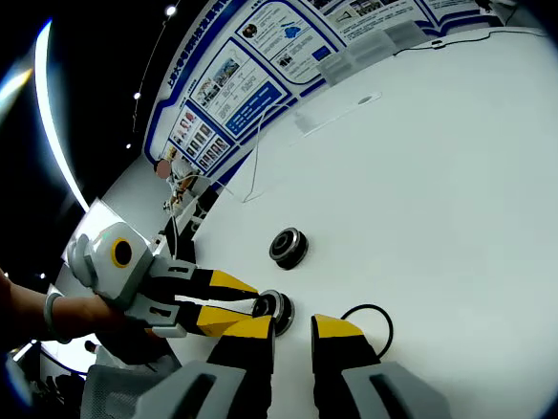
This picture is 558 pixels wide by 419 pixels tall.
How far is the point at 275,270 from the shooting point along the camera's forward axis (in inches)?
8.79

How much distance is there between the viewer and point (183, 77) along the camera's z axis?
7.165 ft

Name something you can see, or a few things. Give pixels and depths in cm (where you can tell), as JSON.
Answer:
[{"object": "loose black rubber ring", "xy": [391, 328]}, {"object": "silver-rimmed metal wheel", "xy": [273, 310], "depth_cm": 15.3}]

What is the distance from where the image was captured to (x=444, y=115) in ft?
0.562

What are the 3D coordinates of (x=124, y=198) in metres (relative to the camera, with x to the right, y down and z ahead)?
(-3.410, -0.297, 3.498)

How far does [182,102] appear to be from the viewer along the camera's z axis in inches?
99.81

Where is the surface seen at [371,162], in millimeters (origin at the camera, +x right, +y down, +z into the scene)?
(113, -60, 228)

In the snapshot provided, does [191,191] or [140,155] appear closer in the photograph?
[191,191]

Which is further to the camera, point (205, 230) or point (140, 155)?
point (140, 155)

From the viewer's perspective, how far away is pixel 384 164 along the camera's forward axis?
0.205m

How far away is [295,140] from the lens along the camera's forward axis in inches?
22.03

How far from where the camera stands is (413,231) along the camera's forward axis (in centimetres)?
12.7

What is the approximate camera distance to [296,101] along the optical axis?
2117 millimetres

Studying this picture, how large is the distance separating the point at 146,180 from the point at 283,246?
15.687 feet

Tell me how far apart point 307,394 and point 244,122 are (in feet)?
9.317

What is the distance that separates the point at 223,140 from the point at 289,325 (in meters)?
3.126

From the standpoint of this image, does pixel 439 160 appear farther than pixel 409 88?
No

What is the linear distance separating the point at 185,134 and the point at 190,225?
183.6 cm
